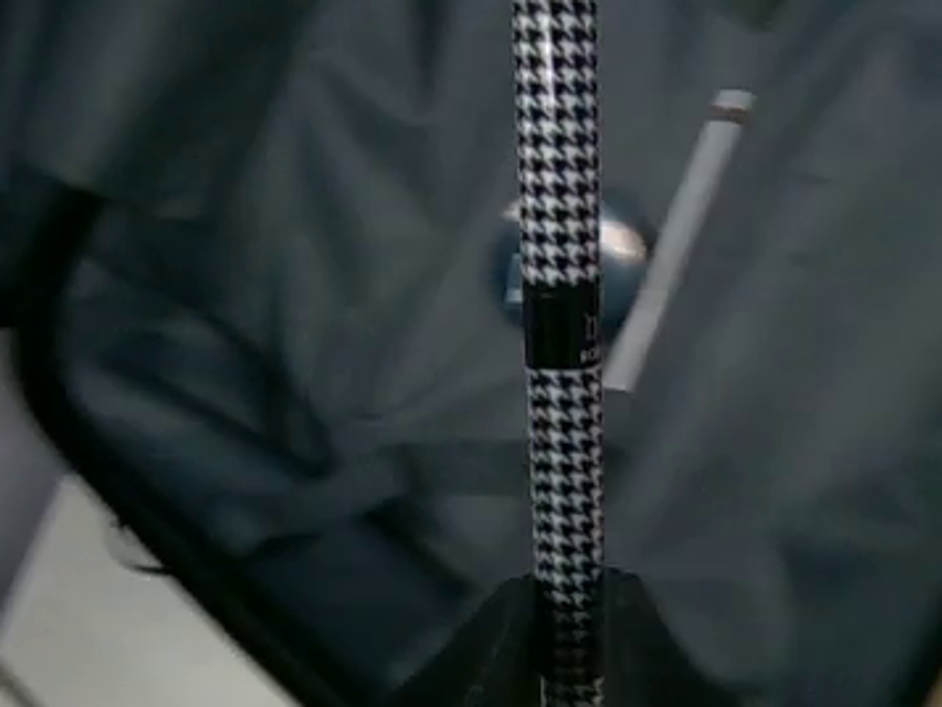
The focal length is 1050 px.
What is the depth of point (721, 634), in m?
0.39
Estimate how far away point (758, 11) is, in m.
0.42
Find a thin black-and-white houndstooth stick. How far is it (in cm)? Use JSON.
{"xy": [560, 294], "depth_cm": 12.7}
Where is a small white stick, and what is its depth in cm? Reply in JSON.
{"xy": [674, 246], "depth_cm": 42.2}
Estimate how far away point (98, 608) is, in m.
0.56
